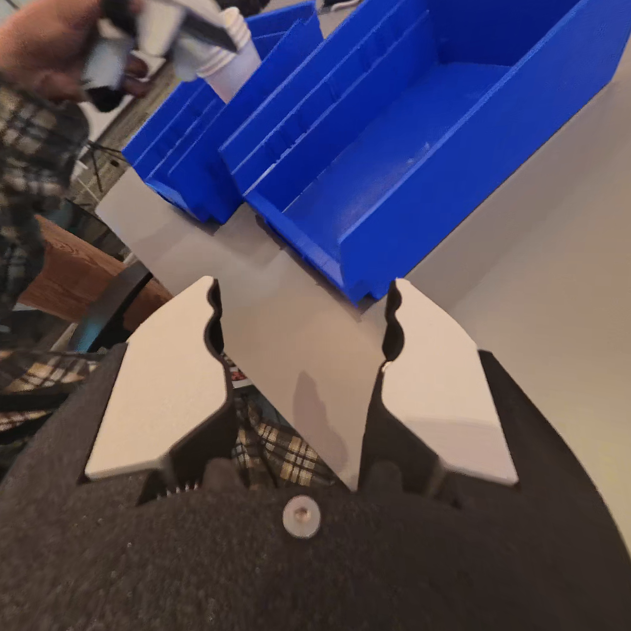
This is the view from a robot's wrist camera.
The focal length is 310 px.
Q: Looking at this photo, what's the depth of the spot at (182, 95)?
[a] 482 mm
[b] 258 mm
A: a
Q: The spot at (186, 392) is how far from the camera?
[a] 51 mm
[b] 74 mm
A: b
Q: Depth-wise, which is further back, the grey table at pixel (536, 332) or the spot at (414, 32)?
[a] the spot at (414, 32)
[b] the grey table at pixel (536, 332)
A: a
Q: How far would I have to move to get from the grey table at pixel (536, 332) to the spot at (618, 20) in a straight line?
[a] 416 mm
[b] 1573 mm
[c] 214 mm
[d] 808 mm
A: c
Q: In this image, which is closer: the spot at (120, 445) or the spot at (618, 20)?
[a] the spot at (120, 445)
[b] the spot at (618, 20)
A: a
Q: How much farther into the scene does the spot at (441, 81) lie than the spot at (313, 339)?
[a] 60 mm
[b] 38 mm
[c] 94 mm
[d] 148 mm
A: a
